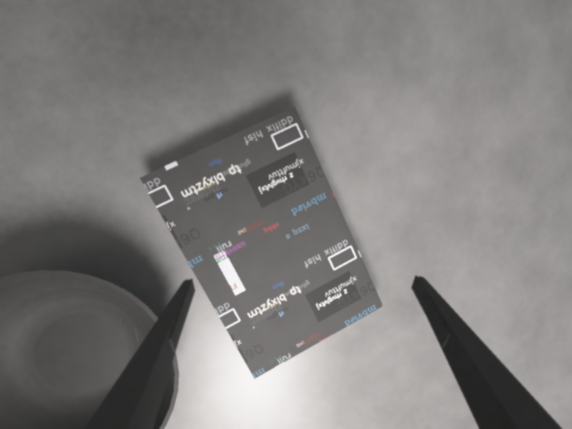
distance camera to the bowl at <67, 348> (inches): 8.6
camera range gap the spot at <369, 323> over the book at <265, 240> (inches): 1.7
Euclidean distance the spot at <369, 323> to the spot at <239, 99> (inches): 9.1
